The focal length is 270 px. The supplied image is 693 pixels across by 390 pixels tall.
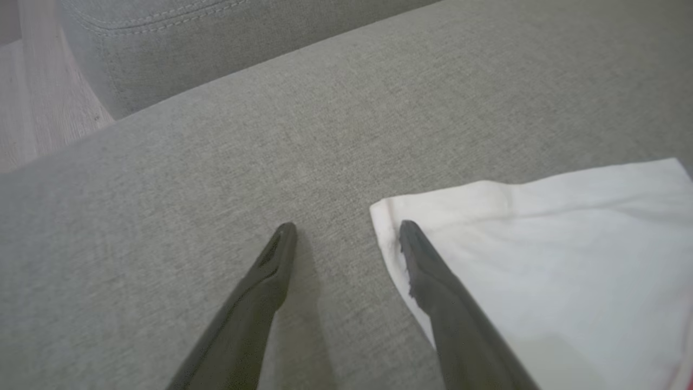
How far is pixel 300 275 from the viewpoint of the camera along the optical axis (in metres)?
0.10

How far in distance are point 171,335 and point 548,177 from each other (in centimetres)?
16.1

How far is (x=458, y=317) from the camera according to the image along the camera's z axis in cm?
6.5

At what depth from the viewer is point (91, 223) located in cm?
10.7

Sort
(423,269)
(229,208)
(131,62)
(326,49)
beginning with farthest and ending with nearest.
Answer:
1. (131,62)
2. (326,49)
3. (229,208)
4. (423,269)

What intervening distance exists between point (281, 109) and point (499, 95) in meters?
0.11

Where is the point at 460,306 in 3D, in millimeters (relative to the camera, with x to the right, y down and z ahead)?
(29, 26, 67)

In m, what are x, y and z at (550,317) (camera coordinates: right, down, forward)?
(0.073, 0.040, 0.092)

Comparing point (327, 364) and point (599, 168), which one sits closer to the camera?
point (327, 364)

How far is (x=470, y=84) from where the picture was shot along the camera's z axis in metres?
0.13

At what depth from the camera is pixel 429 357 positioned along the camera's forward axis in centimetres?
8.9

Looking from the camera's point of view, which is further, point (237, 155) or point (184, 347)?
point (237, 155)

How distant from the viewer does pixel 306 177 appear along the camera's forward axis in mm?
113

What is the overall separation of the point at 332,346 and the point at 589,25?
9.04 inches

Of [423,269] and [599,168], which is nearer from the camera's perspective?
[423,269]

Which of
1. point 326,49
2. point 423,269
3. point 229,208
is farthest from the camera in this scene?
point 326,49

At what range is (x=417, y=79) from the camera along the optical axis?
0.443 ft

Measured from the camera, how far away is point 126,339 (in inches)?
3.55

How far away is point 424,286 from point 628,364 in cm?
8.3

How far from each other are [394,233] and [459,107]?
2.84 inches

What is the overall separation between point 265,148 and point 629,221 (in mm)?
158

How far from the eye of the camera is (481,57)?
0.14 meters

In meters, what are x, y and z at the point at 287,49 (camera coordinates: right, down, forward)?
(-0.054, -0.145, 0.241)
